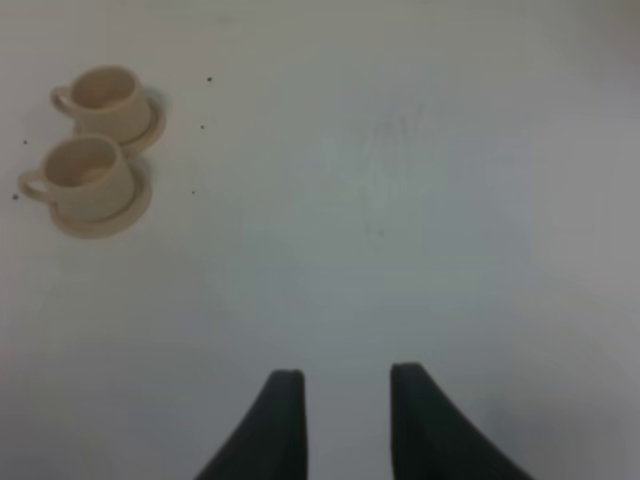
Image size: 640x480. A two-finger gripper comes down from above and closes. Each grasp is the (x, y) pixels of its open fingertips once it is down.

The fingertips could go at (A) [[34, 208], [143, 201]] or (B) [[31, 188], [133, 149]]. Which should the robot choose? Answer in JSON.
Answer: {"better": "A", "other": "slips"}

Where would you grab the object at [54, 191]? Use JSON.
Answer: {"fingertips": [[37, 207], [143, 166]]}

